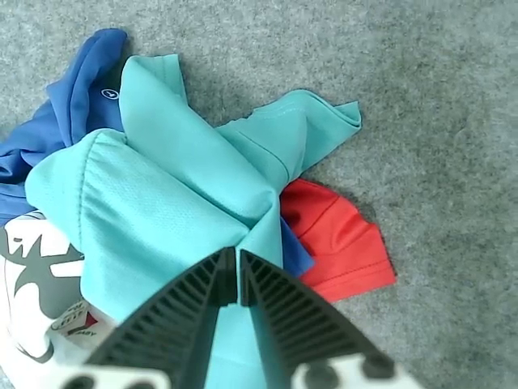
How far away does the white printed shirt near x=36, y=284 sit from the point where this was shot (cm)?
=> 18cm
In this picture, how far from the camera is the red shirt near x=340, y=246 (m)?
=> 0.25m
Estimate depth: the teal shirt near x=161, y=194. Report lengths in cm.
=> 17cm
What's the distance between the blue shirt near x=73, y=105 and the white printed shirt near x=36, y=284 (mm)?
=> 115mm
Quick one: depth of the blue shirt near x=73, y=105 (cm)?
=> 23cm
